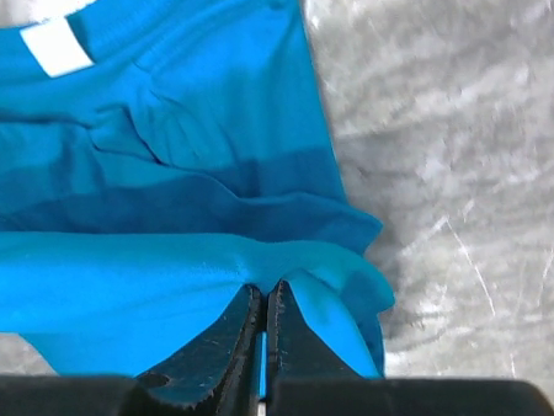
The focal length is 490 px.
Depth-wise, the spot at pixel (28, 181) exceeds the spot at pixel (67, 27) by 1.6 inches.
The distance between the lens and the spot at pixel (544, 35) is 8.0 inches.
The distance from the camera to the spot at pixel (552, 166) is 8.9 inches.
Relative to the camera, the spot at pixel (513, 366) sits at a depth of 11.1 inches.
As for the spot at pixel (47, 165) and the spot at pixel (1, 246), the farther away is the spot at pixel (47, 165).
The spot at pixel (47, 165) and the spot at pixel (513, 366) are 11.6 inches apart.
